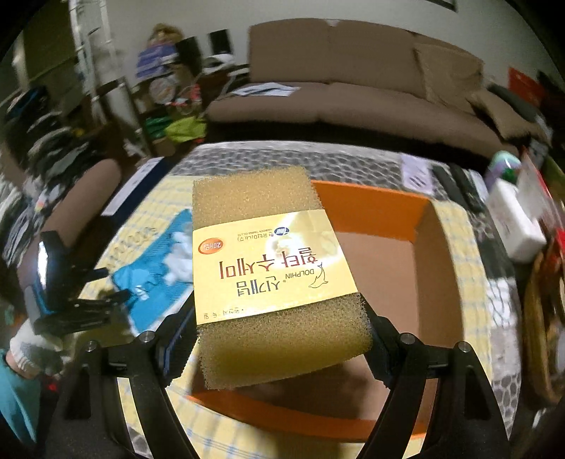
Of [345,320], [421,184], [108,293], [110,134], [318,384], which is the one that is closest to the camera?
[345,320]

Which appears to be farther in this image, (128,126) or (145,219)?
(128,126)

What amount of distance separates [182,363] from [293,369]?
0.148ft

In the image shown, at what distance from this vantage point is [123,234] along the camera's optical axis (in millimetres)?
408

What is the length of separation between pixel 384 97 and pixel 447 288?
1131 mm

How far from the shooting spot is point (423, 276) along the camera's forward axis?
255 millimetres

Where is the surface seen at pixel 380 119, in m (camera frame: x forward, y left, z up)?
(0.799, -0.466, 0.518)

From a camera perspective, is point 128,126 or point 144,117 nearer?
point 128,126

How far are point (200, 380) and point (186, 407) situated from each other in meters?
0.10

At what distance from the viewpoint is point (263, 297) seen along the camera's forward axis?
0.286ft

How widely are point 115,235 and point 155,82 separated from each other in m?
1.47

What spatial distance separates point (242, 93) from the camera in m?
1.00

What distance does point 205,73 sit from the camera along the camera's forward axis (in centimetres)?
96.9

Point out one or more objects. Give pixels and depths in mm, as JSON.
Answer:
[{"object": "brown sofa", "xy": [370, 92], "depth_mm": 956}, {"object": "yellow sponge", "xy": [268, 268], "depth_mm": 95}, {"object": "open orange box", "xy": [420, 282], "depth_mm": 262}]

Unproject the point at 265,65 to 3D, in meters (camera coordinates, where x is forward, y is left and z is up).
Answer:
(1.195, 0.083, 1.194)

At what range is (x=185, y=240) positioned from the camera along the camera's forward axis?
338 mm

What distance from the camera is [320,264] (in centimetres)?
9.6

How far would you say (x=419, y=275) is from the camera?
26.8cm
